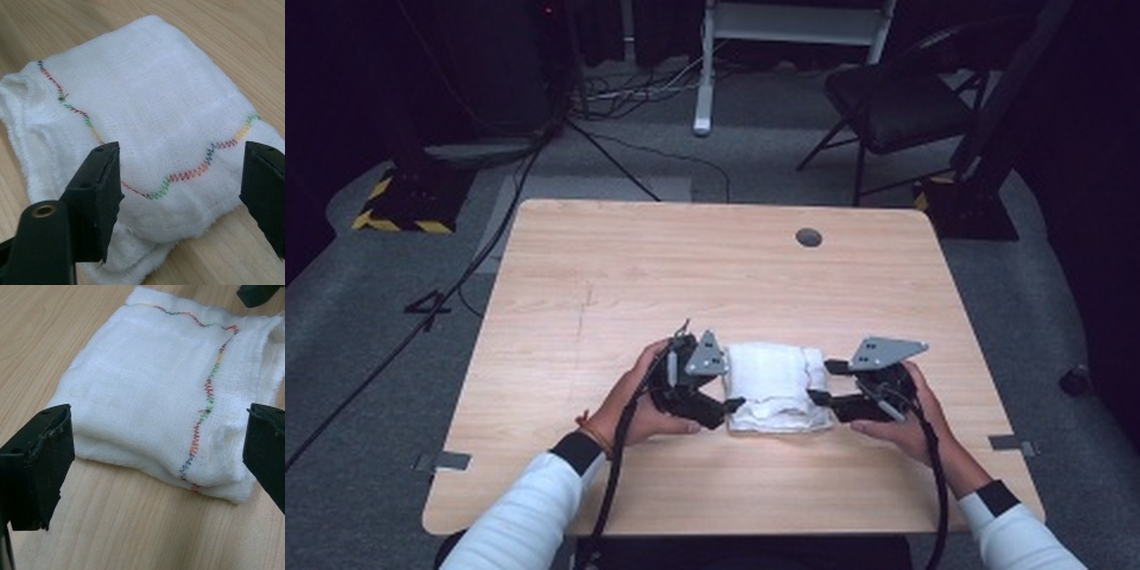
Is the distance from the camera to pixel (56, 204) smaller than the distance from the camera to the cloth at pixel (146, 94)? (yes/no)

Yes.

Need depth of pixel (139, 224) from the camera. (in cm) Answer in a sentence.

I'd estimate 12.2 centimeters.

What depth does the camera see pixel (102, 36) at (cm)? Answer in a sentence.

Pixel (102, 36) sits about 18.1 centimeters away.

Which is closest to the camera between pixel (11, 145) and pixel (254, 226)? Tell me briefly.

Should be pixel (254, 226).

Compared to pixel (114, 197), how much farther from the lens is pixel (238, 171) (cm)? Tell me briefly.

Looks like 4.8 centimeters.

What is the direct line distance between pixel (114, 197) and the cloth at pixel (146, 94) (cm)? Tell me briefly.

Close to 8.6 centimeters.

